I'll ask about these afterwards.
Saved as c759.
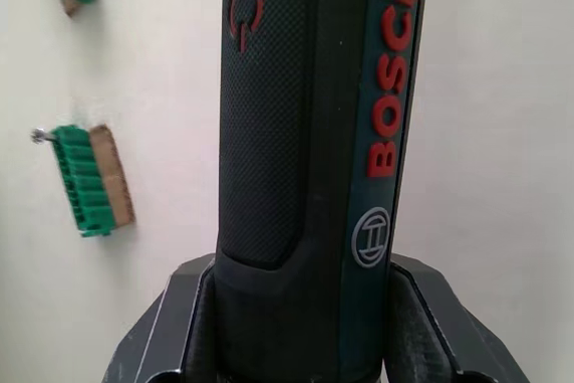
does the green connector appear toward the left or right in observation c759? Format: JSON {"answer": "left"}
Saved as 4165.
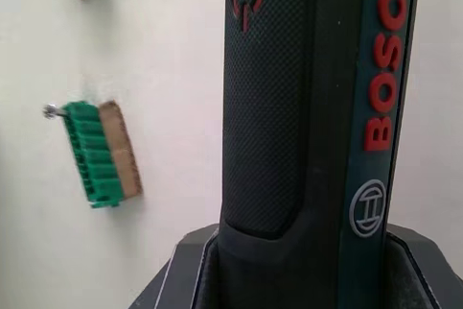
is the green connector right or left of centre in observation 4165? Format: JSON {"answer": "left"}
